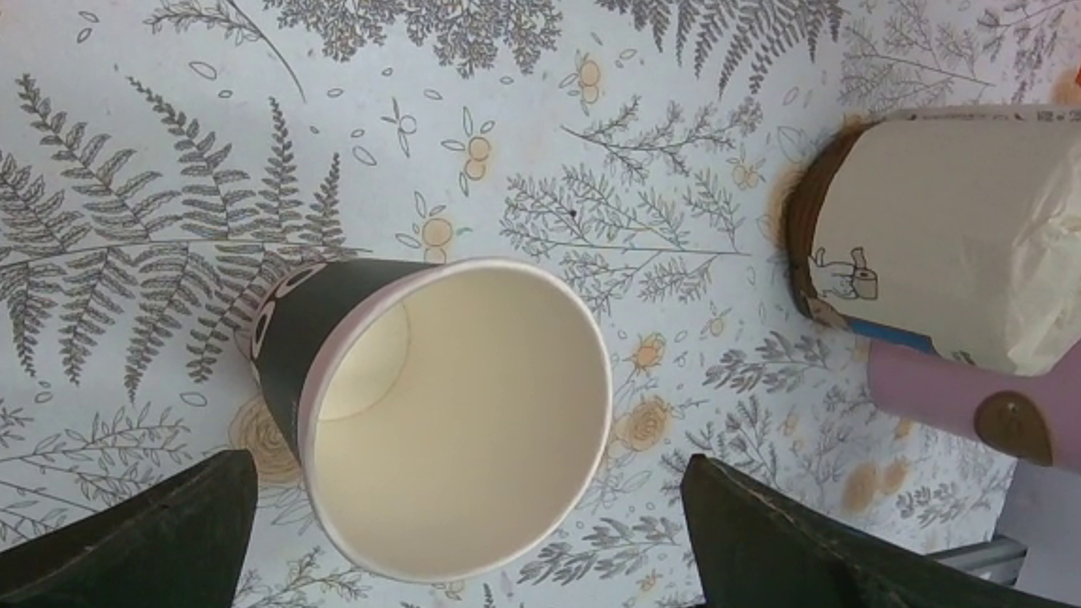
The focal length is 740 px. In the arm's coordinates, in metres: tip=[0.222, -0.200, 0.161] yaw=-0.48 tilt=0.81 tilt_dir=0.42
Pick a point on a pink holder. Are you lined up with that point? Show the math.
Pink holder: pixel (1038, 418)
Going straight down, the gripper lands at: (257, 344)
Gap right in the picture ≈ 0.378 m
Gap up in the picture ≈ -0.065 m
Picture right, in the arm's axes = (cos(yaw), sin(yaw)) = (cos(-0.48), sin(-0.48)) = (0.887, -0.462)
Picture up, in the arm's axes = (-sin(yaw), cos(yaw)) = (0.462, 0.887)
Move = gap right * picture right + gap up * picture up = 0.378 * (0.887, -0.462) + (-0.065) * (0.462, 0.887) = (0.305, -0.232) m
Goal = tip + move = (0.222, -0.200) + (0.305, -0.232) = (0.527, -0.432) m
Distance to move = sqrt(0.305^2 + (-0.232)^2) = 0.383 m
Lined up (within 0.02 m)? 0.383 >= 0.02, so no
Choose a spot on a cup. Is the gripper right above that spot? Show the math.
Cup: pixel (439, 394)
Going straight down, the gripper lands at: (257, 344)
Gap right in the picture ≈ 0.055 m
Gap up in the picture ≈ -0.020 m
Picture right, in the arm's axes = (cos(yaw), sin(yaw)) = (cos(-0.48), sin(-0.48)) = (0.887, -0.462)
Picture up, in the arm's axes = (-sin(yaw), cos(yaw)) = (0.462, 0.887)
Move = gap right * picture right + gap up * picture up = 0.055 * (0.887, -0.462) + (-0.020) * (0.462, 0.887) = (0.040, -0.043) m
Goal = tip + move = (0.222, -0.200) + (0.040, -0.043) = (0.262, -0.243) m
Distance to move = sqrt(0.040^2 + (-0.043)^2) = 0.059 m
Lined up (within 0.02 m)? 0.059 >= 0.02, so no
